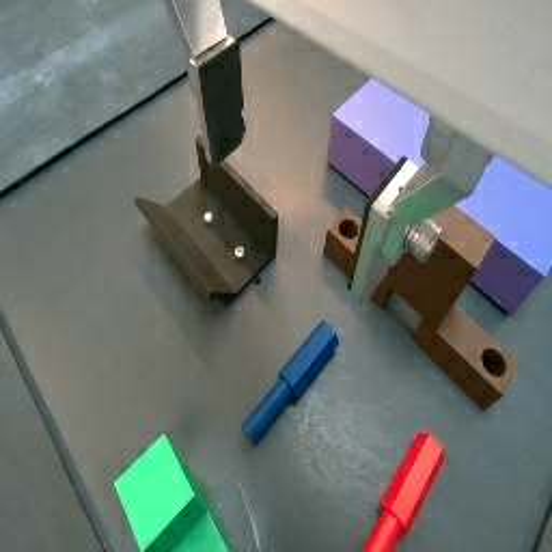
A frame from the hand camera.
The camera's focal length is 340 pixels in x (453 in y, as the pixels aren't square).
whether the spot at (65, 522) is farther from the viewer than the spot at (42, 318)
(Y/N)
N.
Estimate depth: the spot at (544, 380). No need to be exact. Answer in a sentence.
The spot at (544, 380) sits about 30 centimeters away.
What is the Euclidean distance between the spot at (240, 395) and the spot at (544, 380)? No need to be exact. Answer in a sentence.
My estimate is 27 centimeters.
What's the depth to the spot at (494, 376)? No need to be exact. Answer in a sentence.
It's 27 centimeters away.
